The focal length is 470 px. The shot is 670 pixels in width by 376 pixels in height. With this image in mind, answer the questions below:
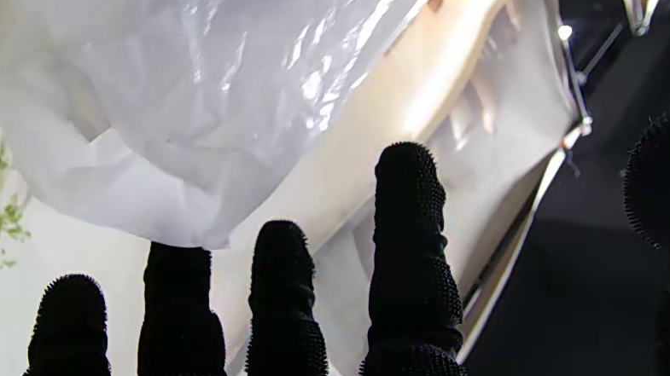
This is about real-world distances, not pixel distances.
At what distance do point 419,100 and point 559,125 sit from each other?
0.551 meters

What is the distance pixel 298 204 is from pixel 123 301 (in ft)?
0.886

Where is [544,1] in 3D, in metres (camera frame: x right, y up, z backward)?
(0.515, 0.461, -1.158)

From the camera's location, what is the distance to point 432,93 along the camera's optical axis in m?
0.883

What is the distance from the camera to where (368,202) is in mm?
823

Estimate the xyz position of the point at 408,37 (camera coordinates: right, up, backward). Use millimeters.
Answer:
(129, 269, -834)

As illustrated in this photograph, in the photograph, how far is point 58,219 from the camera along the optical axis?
0.497 m

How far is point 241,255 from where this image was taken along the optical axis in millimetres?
619

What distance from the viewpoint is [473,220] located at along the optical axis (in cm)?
95.9

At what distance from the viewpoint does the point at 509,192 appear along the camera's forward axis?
1.049 metres

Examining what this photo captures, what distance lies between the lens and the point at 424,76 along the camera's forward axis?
0.866 m

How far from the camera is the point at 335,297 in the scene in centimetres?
84.8

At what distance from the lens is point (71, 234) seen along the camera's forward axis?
1.653 feet

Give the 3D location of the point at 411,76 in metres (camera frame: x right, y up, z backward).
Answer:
(0.136, 0.202, -0.843)

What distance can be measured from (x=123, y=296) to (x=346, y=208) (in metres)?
0.354
